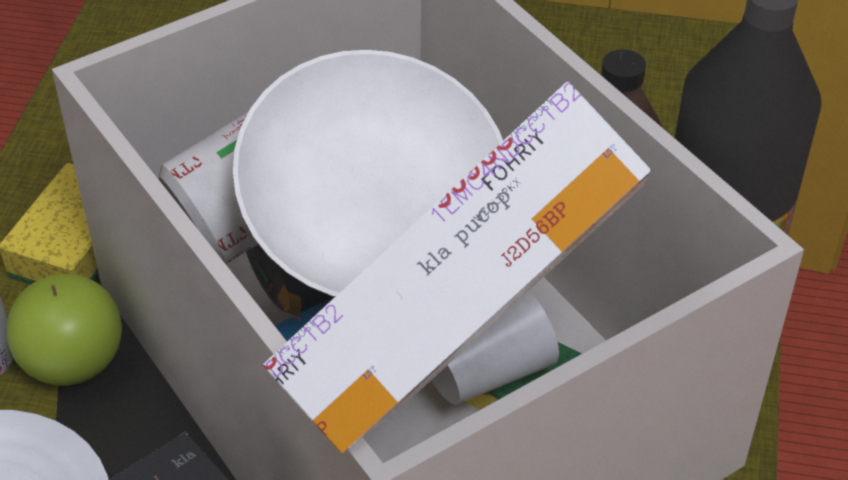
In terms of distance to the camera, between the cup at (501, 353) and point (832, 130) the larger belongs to point (832, 130).
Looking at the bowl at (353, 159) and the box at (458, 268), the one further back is the bowl.
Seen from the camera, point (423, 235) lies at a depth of 73 cm.
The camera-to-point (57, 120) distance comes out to 128 cm.
